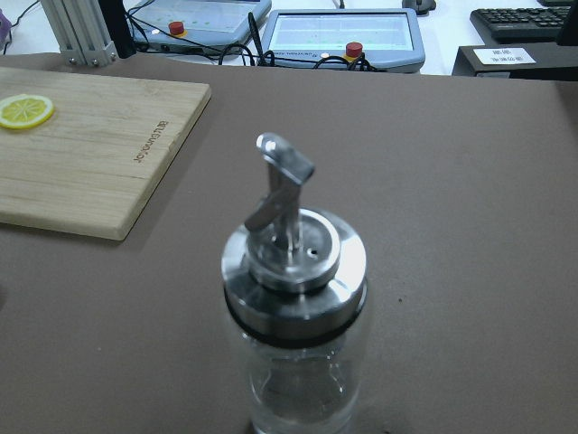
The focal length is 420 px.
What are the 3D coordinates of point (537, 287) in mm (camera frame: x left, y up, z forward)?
(-191, -56, 321)

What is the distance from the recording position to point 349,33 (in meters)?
0.795

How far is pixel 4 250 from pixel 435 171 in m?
0.403

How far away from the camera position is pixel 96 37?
1.796 feet

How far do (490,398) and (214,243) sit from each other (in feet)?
0.770

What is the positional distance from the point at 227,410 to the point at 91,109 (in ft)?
1.227

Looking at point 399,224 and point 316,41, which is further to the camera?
point 316,41

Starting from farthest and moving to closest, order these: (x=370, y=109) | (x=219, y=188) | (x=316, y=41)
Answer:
(x=316, y=41) → (x=370, y=109) → (x=219, y=188)

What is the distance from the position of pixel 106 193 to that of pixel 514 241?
1.186 ft

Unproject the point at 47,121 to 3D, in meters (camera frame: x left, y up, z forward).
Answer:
(0.271, 0.105, 0.466)

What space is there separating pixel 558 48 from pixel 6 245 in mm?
782

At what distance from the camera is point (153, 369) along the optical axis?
0.942ft

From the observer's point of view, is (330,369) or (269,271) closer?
(269,271)

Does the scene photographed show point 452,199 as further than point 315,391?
Yes

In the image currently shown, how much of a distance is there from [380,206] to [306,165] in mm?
281

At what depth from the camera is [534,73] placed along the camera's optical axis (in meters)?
0.614

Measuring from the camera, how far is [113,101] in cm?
48.9

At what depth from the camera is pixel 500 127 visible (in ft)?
1.508

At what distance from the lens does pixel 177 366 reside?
28.8 centimetres

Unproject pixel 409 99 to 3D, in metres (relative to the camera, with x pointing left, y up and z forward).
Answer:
(-0.143, 0.139, 0.501)

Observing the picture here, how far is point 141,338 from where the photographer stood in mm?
303

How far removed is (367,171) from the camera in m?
0.418

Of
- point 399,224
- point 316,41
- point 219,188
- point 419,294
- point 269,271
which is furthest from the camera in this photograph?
point 316,41
